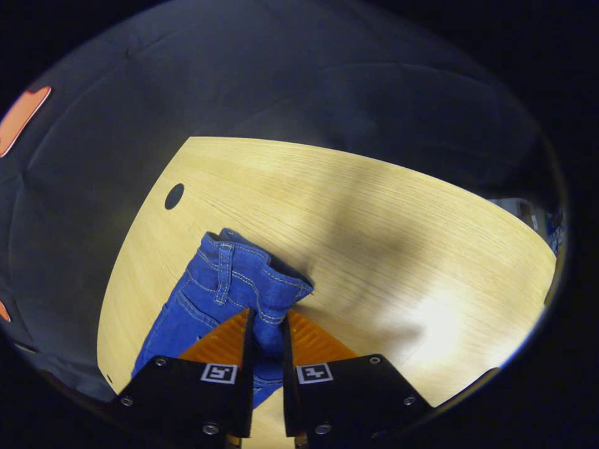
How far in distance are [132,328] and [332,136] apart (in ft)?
2.301

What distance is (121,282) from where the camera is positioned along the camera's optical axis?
0.284 metres

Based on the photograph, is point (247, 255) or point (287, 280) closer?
point (287, 280)

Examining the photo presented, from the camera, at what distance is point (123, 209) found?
1.041ft

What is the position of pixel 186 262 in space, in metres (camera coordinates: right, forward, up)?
(-0.145, 0.223, -0.056)

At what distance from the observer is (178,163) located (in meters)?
0.360

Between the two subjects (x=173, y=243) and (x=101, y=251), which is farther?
(x=101, y=251)

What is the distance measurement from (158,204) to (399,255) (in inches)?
15.89

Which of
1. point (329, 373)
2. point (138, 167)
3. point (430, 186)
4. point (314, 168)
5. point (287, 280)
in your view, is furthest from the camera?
point (138, 167)

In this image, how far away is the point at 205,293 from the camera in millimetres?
180

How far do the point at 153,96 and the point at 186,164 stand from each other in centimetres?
20.5

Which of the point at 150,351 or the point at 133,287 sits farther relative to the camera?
the point at 133,287

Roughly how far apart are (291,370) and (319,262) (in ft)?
0.344

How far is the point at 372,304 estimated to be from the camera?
133 millimetres

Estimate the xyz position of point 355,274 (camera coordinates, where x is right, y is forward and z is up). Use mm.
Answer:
(45, 149, -43)

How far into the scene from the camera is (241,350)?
8.2 centimetres

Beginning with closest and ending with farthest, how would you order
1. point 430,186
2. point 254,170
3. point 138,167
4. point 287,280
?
point 287,280
point 430,186
point 254,170
point 138,167

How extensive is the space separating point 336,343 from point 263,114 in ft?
1.735

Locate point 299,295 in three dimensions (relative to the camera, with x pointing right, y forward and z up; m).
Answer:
(0.001, 0.149, -0.064)

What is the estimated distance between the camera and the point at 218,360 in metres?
0.069

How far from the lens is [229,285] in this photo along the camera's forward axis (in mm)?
171

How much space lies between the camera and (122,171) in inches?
10.95

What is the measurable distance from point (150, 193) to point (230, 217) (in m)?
0.304
